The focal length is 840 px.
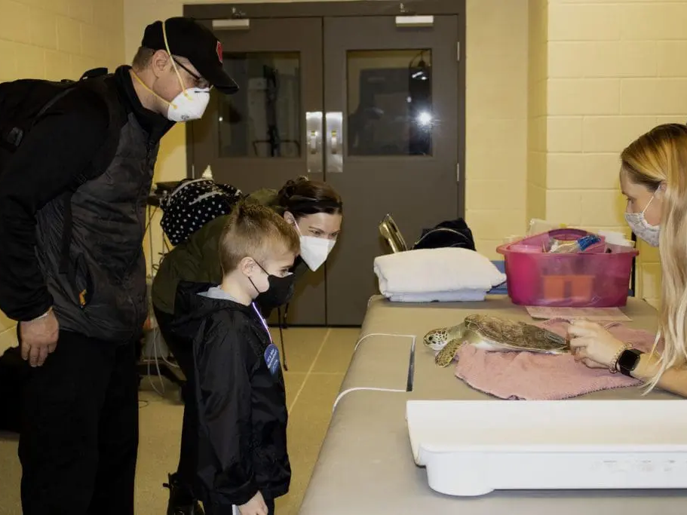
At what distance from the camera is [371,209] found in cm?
528

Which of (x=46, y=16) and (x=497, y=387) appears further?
(x=46, y=16)

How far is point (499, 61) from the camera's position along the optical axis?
16.5ft

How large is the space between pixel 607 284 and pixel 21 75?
2812 millimetres

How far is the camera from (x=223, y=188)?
264 centimetres

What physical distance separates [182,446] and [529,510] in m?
0.94

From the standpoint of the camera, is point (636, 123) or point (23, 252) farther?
point (636, 123)

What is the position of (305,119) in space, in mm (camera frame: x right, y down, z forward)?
(-235, -859, 5252)

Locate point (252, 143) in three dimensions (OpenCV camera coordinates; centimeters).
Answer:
(-58, -72, 535)

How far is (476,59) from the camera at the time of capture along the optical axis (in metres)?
5.06

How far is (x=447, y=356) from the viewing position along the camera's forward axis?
6.51 ft

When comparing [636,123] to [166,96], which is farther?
[636,123]

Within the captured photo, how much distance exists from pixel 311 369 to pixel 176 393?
74 cm

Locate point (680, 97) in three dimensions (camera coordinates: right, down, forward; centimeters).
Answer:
(159, -75, 395)

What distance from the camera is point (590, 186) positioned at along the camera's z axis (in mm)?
4080

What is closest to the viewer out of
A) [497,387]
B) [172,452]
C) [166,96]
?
[497,387]

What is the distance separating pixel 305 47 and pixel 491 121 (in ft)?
4.03

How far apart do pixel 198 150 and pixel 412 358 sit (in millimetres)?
3581

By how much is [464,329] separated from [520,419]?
658mm

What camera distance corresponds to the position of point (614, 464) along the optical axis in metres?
1.21

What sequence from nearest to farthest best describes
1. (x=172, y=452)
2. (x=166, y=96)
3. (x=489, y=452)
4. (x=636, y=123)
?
(x=489, y=452)
(x=166, y=96)
(x=172, y=452)
(x=636, y=123)

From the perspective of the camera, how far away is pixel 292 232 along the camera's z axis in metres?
1.95

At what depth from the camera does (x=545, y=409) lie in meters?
1.46
